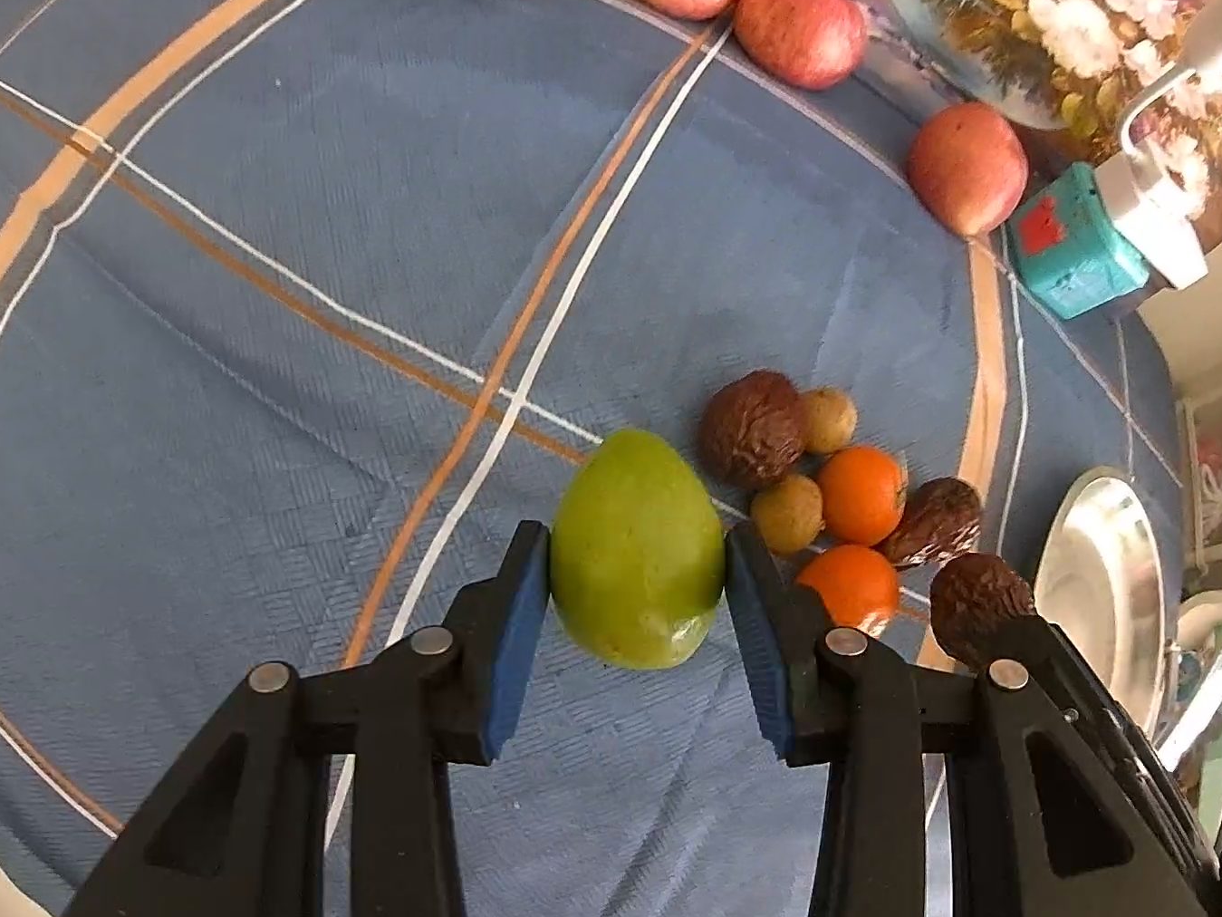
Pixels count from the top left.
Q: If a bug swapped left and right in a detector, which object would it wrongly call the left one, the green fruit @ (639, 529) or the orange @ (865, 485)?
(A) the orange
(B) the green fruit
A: A
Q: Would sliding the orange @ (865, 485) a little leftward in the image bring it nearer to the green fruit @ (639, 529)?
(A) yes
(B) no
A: A
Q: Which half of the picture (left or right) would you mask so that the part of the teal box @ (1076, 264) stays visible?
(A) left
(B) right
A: A
